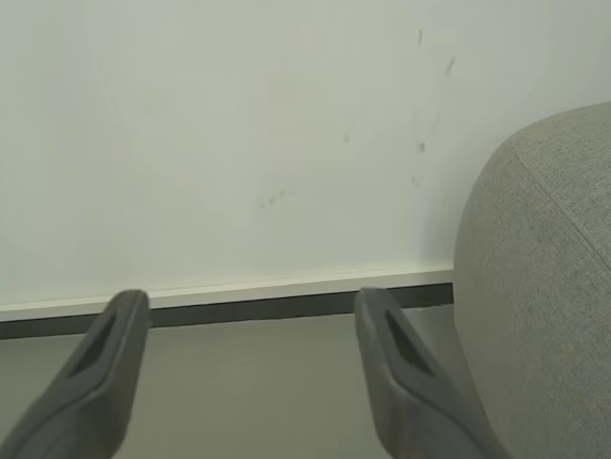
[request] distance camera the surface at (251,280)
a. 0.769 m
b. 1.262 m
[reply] a
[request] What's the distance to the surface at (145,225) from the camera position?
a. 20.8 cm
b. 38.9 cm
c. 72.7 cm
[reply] c
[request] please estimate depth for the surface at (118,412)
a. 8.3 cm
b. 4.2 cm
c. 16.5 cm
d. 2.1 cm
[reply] a
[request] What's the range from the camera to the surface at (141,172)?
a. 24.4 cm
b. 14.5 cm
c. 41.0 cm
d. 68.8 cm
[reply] d
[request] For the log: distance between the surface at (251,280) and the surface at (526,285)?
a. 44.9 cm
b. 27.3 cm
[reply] a
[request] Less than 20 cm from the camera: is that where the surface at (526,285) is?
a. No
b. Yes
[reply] a
